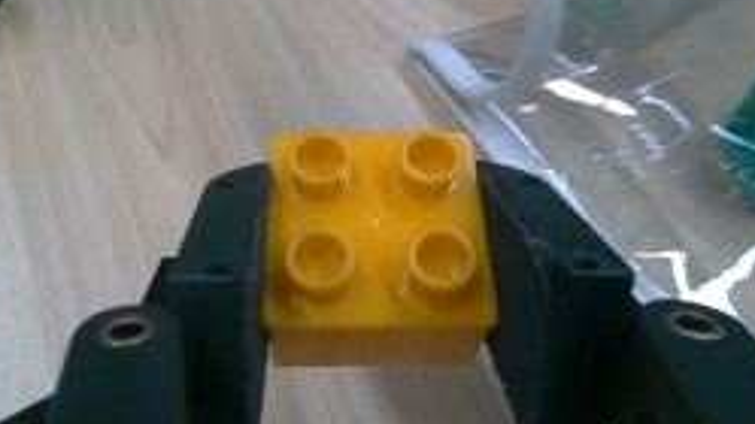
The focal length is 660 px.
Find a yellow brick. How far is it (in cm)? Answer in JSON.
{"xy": [374, 246], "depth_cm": 9.3}
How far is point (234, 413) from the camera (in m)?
0.075
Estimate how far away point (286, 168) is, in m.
0.102
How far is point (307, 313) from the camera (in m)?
0.088
